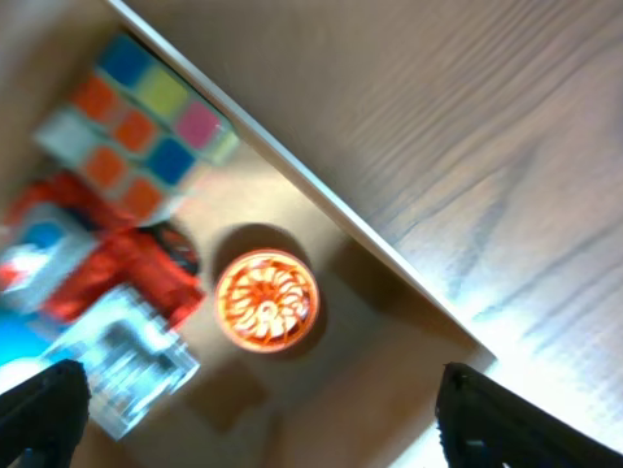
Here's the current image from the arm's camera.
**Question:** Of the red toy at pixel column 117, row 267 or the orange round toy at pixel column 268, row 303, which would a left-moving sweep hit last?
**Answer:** The red toy

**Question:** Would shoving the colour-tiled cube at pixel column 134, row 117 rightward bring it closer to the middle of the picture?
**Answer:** Yes

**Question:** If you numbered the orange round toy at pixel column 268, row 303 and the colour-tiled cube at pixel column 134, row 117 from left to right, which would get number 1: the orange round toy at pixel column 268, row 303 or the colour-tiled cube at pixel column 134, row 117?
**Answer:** The colour-tiled cube

